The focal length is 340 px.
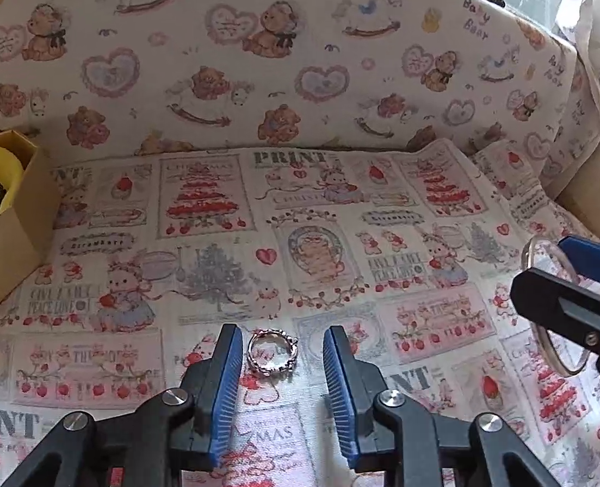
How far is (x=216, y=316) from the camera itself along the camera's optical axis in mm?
143

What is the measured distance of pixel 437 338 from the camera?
0.511 feet

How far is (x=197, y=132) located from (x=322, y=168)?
0.090 meters

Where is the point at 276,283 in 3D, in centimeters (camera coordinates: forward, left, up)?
(16.0, 1.1, -1.9)

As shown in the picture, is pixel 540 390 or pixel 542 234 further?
pixel 542 234

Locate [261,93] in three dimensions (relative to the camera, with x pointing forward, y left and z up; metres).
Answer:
(0.196, 0.023, 0.096)

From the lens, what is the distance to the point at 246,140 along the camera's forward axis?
0.225 m

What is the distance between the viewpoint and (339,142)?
248mm

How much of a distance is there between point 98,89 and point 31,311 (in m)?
0.131

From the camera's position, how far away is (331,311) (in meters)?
0.156

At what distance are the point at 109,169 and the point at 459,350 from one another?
0.238 m

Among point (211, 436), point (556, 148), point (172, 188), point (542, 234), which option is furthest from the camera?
point (556, 148)

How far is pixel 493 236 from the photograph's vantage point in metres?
0.212

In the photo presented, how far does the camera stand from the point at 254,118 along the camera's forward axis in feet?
0.694

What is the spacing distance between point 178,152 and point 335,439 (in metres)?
0.197

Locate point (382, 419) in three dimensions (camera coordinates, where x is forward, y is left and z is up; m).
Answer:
(0.074, -0.021, -0.044)

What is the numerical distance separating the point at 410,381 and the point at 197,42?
207 mm

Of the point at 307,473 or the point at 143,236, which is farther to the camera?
the point at 143,236

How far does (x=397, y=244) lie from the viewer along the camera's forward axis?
189mm

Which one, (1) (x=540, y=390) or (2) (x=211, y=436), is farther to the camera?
(1) (x=540, y=390)

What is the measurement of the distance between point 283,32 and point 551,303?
18.7 cm

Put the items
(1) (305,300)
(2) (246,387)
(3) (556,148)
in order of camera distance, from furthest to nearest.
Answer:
(3) (556,148) > (1) (305,300) > (2) (246,387)

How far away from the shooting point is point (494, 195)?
225 mm
